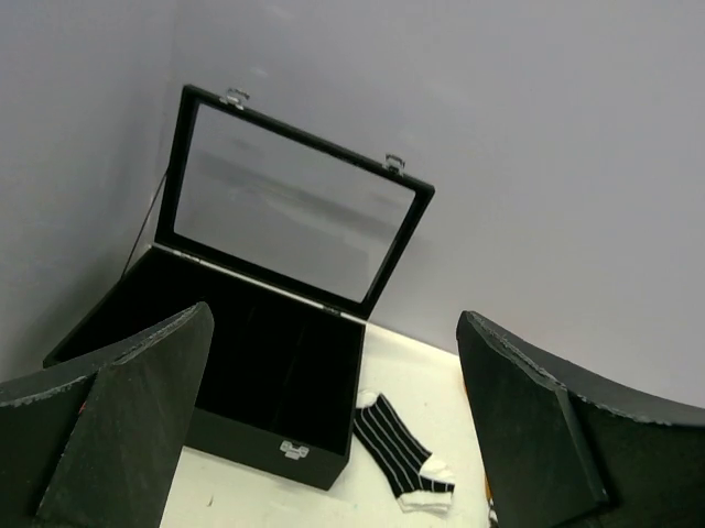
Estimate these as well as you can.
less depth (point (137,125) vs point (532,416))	point (532,416)
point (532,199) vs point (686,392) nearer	point (532,199)
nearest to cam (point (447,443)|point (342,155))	point (342,155)
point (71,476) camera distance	8 cm
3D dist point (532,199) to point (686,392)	53 cm
